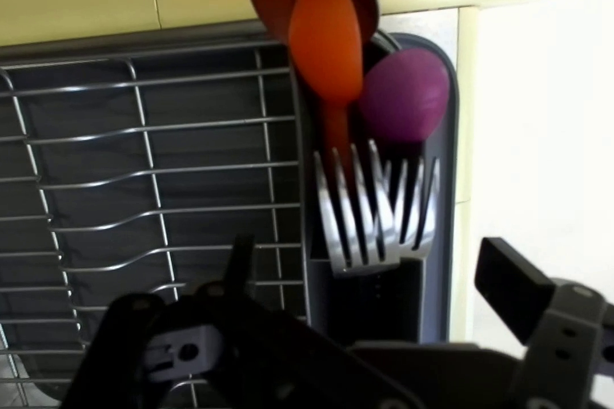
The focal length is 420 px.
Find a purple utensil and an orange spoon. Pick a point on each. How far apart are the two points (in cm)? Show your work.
Purple utensil: pixel (404, 94), depth ≈ 15.0 cm
Orange spoon: pixel (327, 54), depth ≈ 14.8 cm
Difference across the image ≈ 3.1 cm
Depth difference = 15.0 - 14.8 = 0.2 cm
Straight-line distance = √(difference across the image² + depth difference²) = √(3.1² + 0.2²) = 3.1 cm
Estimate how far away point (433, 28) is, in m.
0.296
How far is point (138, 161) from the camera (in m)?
0.307
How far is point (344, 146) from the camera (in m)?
0.194
